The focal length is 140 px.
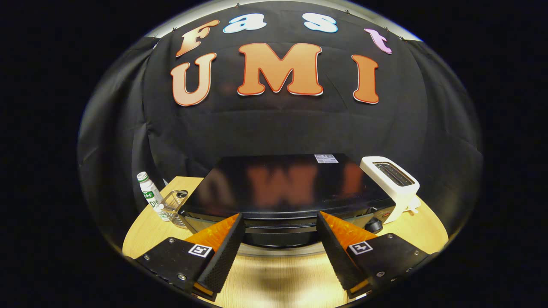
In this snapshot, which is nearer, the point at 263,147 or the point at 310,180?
the point at 310,180

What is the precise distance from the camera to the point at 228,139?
1.966 feet

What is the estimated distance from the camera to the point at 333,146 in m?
0.604

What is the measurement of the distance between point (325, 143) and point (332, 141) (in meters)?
0.036

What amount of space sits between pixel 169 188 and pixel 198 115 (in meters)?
0.404

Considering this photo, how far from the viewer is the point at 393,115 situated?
1.718 feet

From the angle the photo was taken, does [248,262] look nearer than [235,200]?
No

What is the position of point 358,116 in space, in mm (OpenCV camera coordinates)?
(366, -225, 541)

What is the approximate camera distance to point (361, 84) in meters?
0.470

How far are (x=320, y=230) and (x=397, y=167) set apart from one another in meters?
0.370

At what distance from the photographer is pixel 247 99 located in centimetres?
51.6

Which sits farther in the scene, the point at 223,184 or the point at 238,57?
the point at 238,57

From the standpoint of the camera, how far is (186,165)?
27.44 inches

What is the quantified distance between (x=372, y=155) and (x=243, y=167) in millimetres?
674

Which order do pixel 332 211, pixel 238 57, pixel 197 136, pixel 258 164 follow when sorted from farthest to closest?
pixel 197 136 → pixel 238 57 → pixel 258 164 → pixel 332 211

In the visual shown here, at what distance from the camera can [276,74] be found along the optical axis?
0.464 metres

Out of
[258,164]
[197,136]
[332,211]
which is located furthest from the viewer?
[197,136]

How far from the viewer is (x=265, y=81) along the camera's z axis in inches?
18.90

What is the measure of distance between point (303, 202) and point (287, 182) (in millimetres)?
52

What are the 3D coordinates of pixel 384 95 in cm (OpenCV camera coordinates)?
(53.8, -37.6, 48.1)

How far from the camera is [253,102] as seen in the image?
1.713 ft

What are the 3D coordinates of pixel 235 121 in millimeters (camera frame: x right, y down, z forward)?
(-184, -187, 561)

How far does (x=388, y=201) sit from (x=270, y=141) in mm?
514
